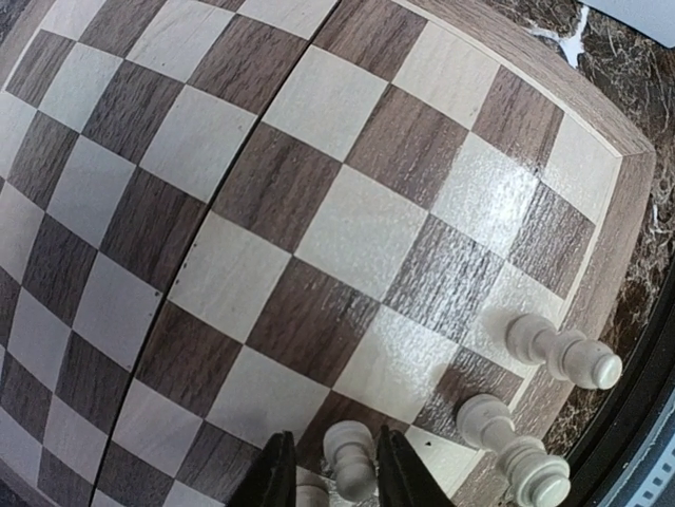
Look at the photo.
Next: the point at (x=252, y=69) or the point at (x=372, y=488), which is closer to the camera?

The point at (x=372, y=488).

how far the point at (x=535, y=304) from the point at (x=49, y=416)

Around 0.19 meters.

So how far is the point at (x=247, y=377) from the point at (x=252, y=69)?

Around 0.10 meters.

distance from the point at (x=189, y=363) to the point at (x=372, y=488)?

Around 0.07 meters.

